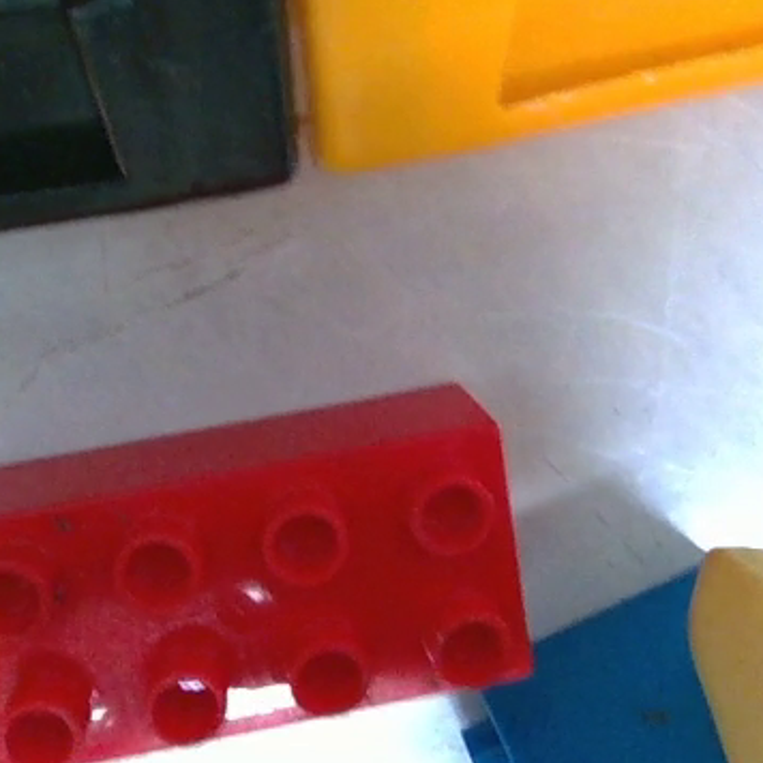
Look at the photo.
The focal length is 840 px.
(1) Seen from the camera, is the motion right or left when the hand shifts sideways from where the blue lego at x=611, y=714 is to where the red lego at x=170, y=590 is?
Solution: left
(2) To keep a tool well away from the blue lego at x=611, y=714, on which side of the red lego at x=170, y=590 should it wait, right or left in the image?
Solution: left
